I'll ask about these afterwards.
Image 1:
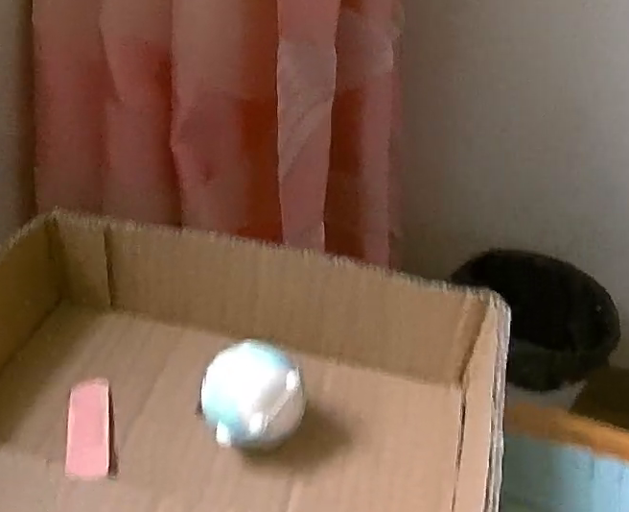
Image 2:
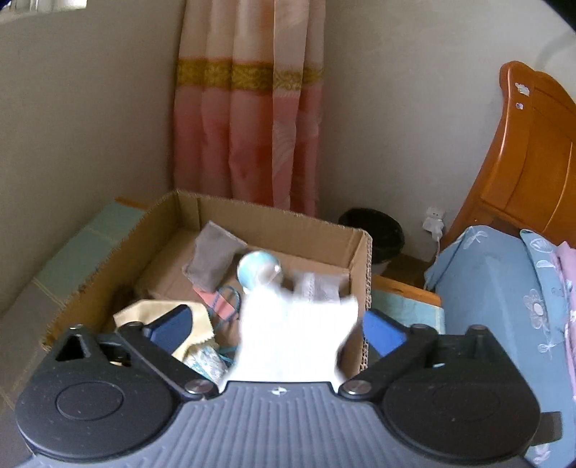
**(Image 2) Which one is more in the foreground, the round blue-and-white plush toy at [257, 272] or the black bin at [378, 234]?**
the round blue-and-white plush toy

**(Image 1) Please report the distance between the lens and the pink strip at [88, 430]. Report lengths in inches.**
approx. 12.9 inches

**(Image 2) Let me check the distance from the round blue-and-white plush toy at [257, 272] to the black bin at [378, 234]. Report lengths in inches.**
approx. 34.2 inches

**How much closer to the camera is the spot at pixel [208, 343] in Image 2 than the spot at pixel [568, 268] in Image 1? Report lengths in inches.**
33.8 inches

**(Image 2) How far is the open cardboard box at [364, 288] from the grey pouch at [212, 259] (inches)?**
approx. 6.6 inches

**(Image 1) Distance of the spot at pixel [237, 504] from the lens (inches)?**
approx. 12.0 inches

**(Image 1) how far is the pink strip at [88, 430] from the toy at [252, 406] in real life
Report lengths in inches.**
approx. 3.4 inches

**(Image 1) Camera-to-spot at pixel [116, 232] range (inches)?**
approx. 15.1 inches

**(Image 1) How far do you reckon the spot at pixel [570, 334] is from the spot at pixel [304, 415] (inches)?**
approx. 32.0 inches

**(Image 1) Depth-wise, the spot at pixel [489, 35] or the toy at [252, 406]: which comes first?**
the toy at [252, 406]

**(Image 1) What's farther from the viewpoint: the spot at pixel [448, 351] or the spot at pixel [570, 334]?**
the spot at pixel [570, 334]

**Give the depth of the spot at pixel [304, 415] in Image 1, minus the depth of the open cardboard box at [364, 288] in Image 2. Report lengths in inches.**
4.2 inches

